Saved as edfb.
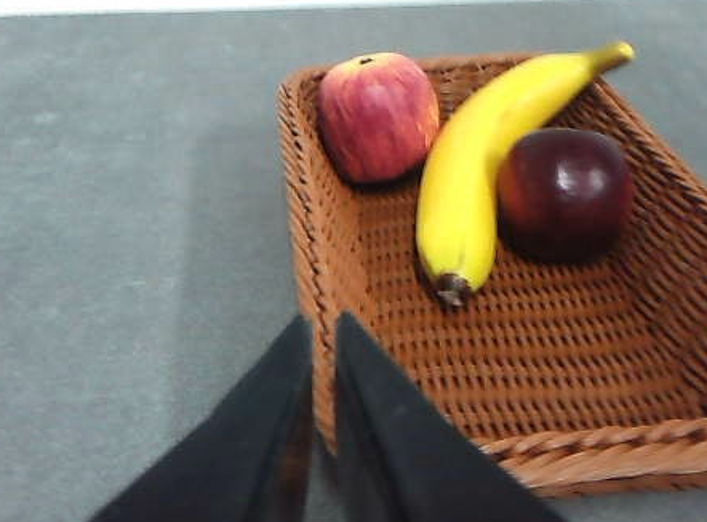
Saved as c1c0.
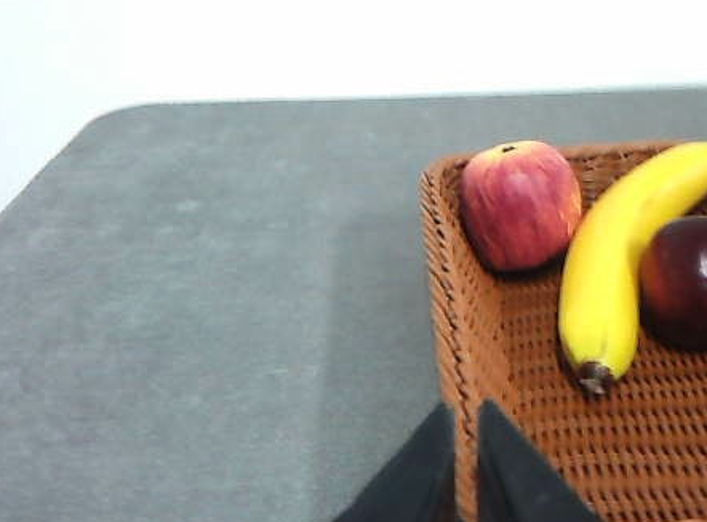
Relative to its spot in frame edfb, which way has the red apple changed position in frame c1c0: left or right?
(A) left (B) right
(B) right
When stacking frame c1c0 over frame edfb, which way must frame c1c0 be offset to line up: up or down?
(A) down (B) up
(B) up
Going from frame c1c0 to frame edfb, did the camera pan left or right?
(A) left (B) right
(B) right
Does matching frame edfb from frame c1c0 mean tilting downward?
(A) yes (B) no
(A) yes
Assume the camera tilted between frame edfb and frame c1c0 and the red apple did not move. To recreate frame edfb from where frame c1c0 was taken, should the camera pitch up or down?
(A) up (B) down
(B) down
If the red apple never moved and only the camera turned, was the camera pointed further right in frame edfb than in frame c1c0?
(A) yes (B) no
(A) yes
